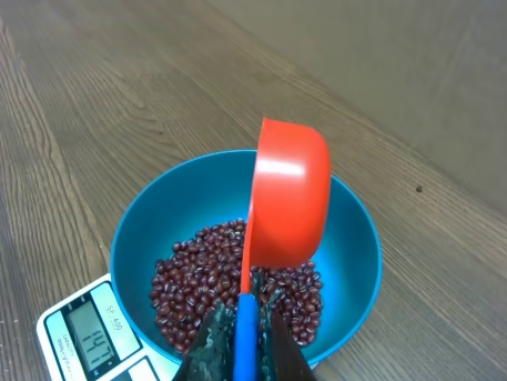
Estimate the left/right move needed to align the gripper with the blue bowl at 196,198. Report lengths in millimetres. left: 50 millimetres
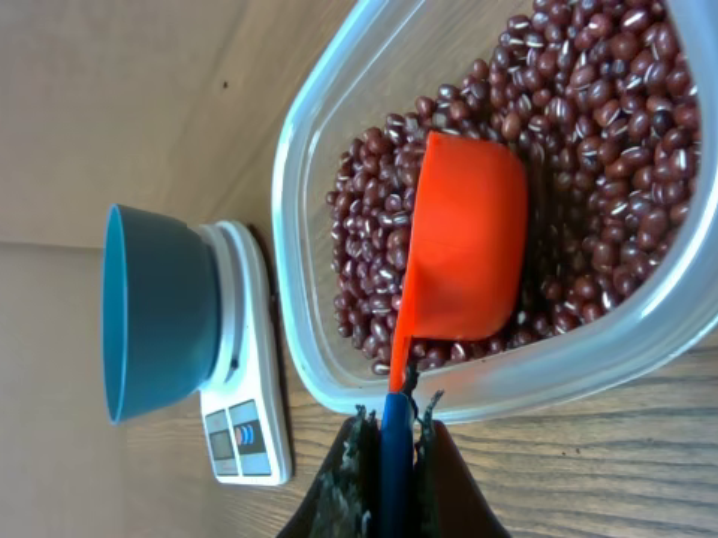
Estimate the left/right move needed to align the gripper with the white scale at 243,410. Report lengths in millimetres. left: 131 millimetres
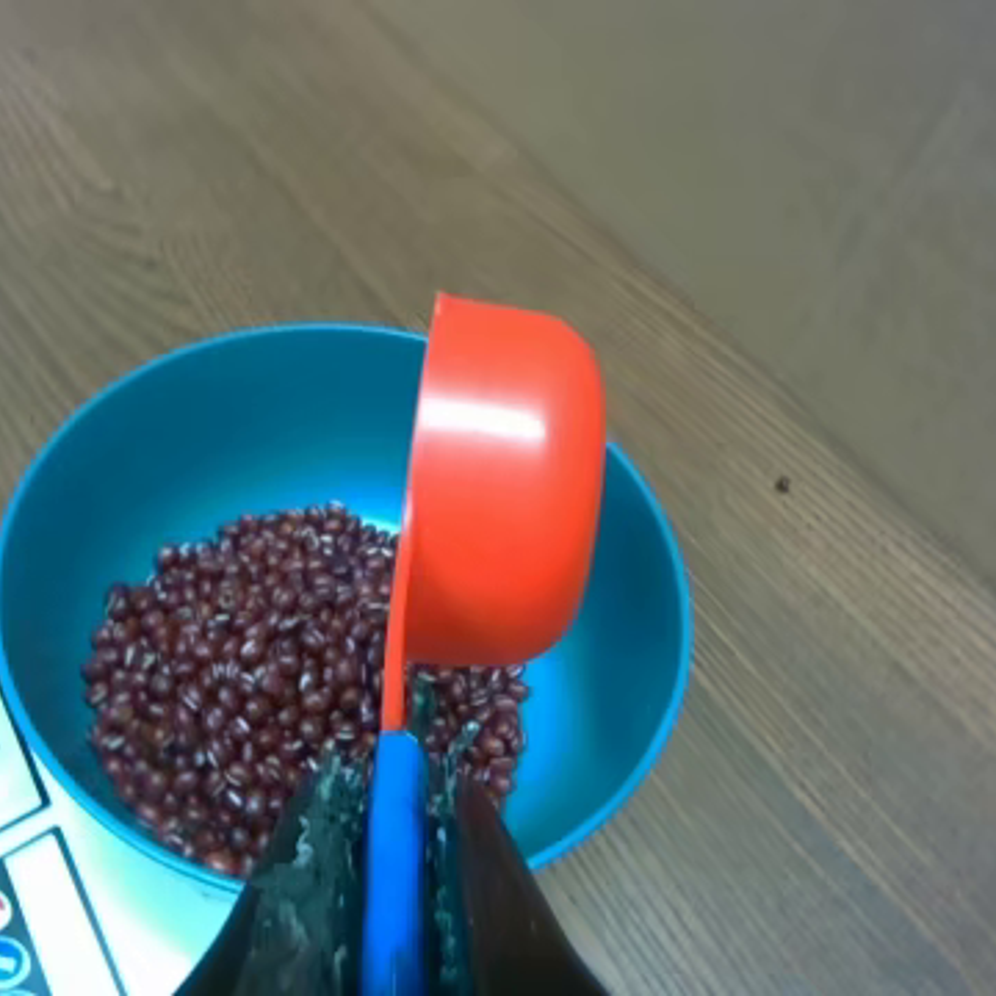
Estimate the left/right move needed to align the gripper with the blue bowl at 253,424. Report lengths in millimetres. left: 54 millimetres
